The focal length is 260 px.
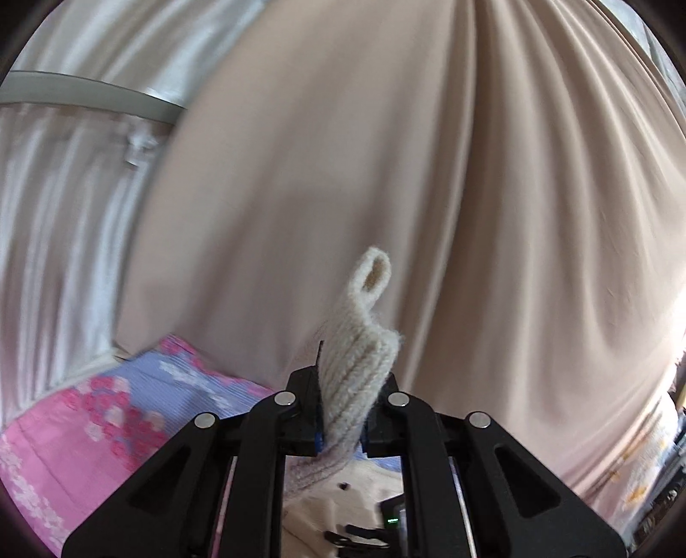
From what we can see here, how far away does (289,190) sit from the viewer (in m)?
0.36

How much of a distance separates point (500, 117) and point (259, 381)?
0.70 meters

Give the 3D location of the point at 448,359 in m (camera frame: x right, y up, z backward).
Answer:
(0.185, -0.138, -0.416)

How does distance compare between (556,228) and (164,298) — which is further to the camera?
(164,298)

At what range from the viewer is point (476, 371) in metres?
0.39

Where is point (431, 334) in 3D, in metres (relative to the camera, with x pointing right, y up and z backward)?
(0.151, -0.092, -0.421)

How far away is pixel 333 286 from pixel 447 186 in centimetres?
23.2

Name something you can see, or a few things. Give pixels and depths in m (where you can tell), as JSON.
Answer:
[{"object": "grey rail", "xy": [85, 99]}, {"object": "beige curtain", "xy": [385, 172], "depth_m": 0.354}]

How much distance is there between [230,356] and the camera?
1.661 feet

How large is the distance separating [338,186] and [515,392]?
46.7 centimetres

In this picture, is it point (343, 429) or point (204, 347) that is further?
point (204, 347)

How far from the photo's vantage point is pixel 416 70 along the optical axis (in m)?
0.31

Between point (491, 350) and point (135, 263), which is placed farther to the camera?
point (491, 350)

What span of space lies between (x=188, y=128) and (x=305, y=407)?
1.236 ft

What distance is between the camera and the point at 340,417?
0.241ft

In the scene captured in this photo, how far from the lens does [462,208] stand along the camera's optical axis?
0.36 metres

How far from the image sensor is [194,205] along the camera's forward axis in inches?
13.01

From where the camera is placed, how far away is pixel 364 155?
347mm
